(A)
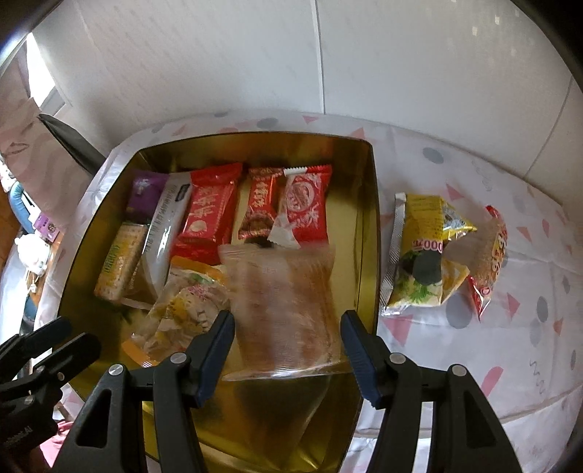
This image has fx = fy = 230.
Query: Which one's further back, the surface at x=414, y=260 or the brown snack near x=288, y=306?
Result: The surface at x=414, y=260 is the more distant one.
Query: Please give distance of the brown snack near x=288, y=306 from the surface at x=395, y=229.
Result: Around 12.3 cm.
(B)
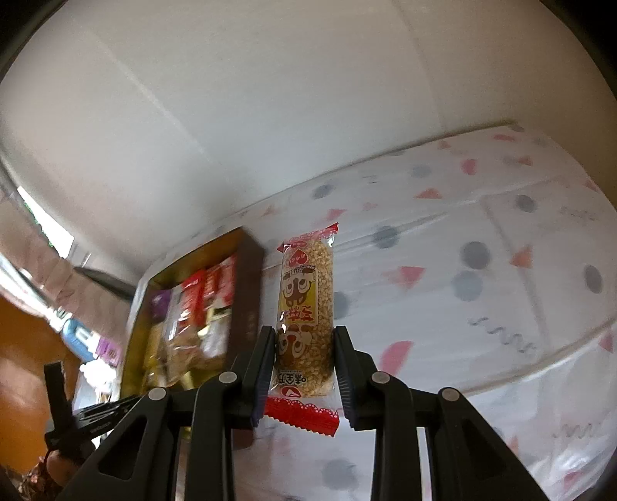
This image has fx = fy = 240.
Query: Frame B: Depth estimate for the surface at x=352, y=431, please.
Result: Its depth is about 15.4 cm.
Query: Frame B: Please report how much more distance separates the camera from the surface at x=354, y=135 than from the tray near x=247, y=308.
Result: 6.6 cm more distance.
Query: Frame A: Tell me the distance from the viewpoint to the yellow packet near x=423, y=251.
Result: I'd estimate 14.3 cm.
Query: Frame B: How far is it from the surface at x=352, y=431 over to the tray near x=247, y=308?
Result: It's about 17.2 cm.
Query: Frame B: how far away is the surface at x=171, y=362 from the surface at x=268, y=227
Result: 25.1 cm or so.
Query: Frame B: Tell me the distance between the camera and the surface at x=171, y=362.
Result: 26.5 cm or so.
